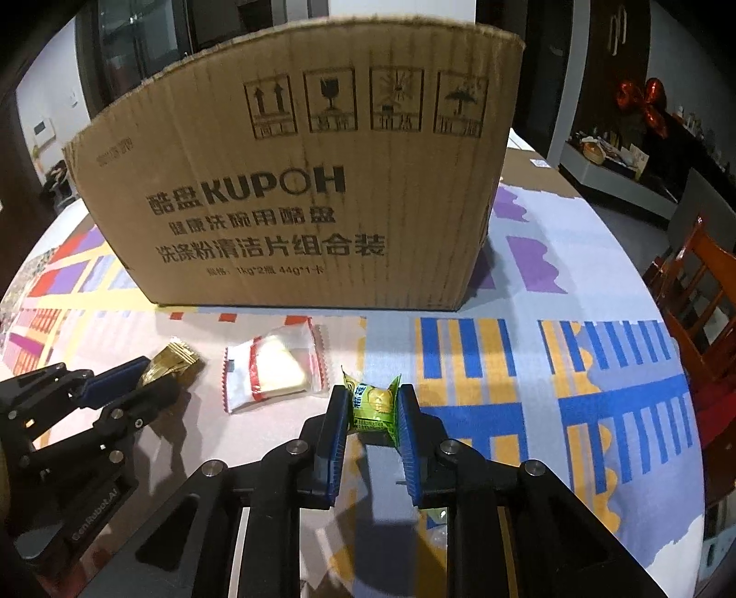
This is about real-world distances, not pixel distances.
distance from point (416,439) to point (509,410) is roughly 8.1 centimeters
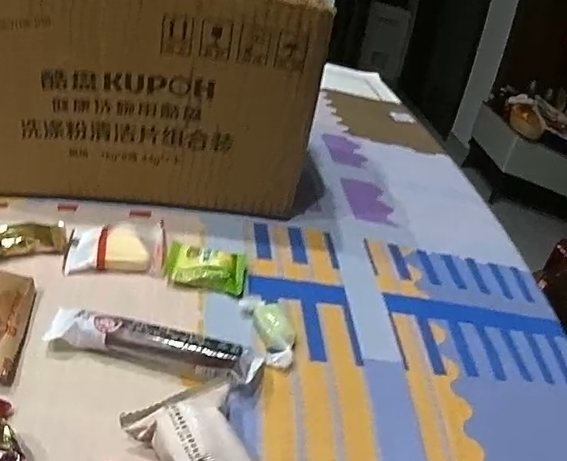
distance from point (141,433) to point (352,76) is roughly 66.3 centimeters
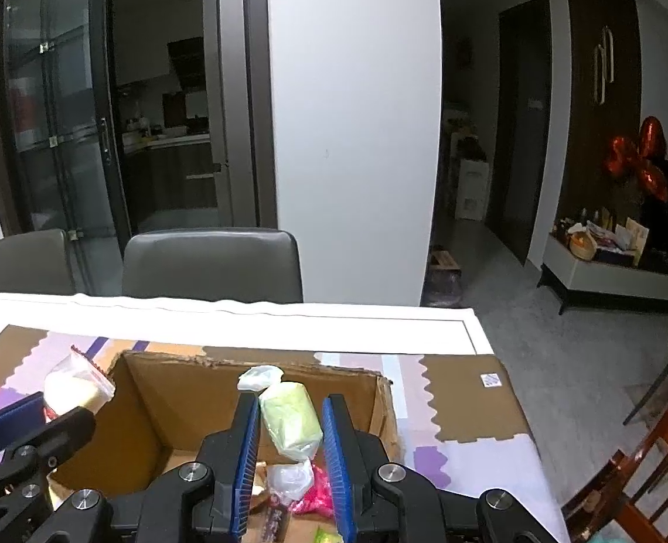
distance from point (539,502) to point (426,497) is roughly 36.5 centimeters
